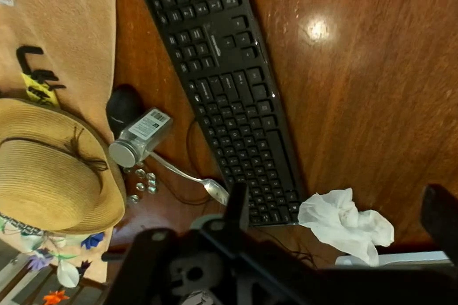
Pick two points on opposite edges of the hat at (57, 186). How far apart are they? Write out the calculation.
Physical size ~ 23.8 cm
Opposite edges: (57, 108), (57, 232)
Size in the image = 232 - 108 = 124 px
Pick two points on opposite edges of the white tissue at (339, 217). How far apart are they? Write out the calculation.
Physical size ~ 13.2 cm
Opposite edges: (312, 195), (375, 248)
Size in the image = sqrt((375 - 312)**2 + (248 - 195)**2) = 82 px
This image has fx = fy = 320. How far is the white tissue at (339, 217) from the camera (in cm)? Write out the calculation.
Depth = focal length * physical size / size in the image = 320 * 13.2 / 82 = 51.5 cm
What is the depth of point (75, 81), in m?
0.542
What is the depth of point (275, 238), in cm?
64.0
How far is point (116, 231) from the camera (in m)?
0.806
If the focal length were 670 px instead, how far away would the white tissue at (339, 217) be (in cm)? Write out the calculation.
Depth = focal length * physical size / size in the image = 670 * 13.2 / 82 = 107.9 cm
